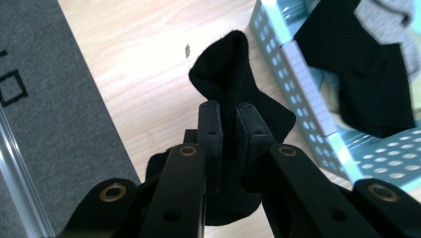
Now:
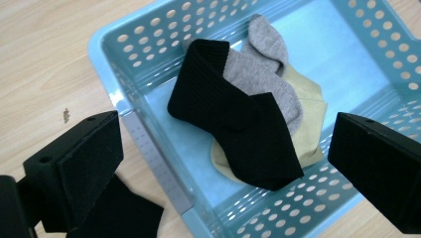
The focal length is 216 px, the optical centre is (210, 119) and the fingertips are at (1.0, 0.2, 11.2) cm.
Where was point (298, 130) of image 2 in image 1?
[414, 85]
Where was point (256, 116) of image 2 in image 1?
[383, 64]
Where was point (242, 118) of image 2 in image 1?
[370, 64]
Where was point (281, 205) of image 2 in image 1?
[383, 153]
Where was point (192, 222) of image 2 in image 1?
[336, 143]
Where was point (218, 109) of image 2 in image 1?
[350, 53]
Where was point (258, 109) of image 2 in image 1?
[386, 58]
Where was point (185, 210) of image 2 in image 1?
[331, 132]
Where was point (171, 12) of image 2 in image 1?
out of view
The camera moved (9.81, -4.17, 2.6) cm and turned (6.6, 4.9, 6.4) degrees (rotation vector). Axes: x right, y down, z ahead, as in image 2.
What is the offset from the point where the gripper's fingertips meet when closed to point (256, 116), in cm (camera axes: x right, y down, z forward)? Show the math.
Same point in image 1: (383, 64)
Lens distortion: small
With the camera's turn undone = (383, 64) rotated by (-6.6, -4.9, -6.4) degrees = (346, 76)
Shift in x = 346 - 256 = 90 px
Pixels from centre = 346 - 210 = 136 px
Depth = (focal length × move right - pixels from centre × move ahead) / shift = (216 × 9.81 - 136 × 2.6) / 90 = (2118.96 - 353.6) / 90 = 1765.36 / 90 = 19.6 cm
Right of the camera = (x - centre x) × depth / focal length = (256 - 210) × 19.6 / 216 = 4.2 cm
Down from the camera = (y - centre y) × depth / focal length = (116 - 119) × 19.6 / 216 = -0.3 cm
From the fingertips = (right, down, depth) - fingertips = (4.2, -0.3, 19.6) - (1.0, 0.2, 11.2) = (3.2, -0.5, 8.4) cm
If I closed now, would that point be between the fingertips? no
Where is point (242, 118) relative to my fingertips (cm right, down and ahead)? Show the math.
Same point in image 1: (370, 64)
Lens distortion: small
With the camera's turn undone = (370, 64) rotated by (-6.6, -4.9, -6.4) degrees = (334, 77)
Shift in x = 334 - 242 = 92 px
Pixels from centre = 334 - 210 = 124 px
Depth = (focal length × move right - pixels from centre × move ahead) / shift = (216 × 9.81 - 124 × 2.6) / 92 = (2118.96 - 322.4) / 92 = 1796.56 / 92 = 19.5 cm
Right of the camera = (x - centre x) × depth / focal length = (242 - 210) × 19.5 / 216 = 2.9 cm
Down from the camera = (y - centre y) × depth / focal length = (118 - 119) × 19.5 / 216 = -0.1 cm
From the fingertips = (right, down, depth) - fingertips = (2.9, -0.1, 19.5) - (1.0, 0.2, 11.2) = (1.9, -0.3, 8.3) cm
If I closed now, would that point be between the fingertips? no
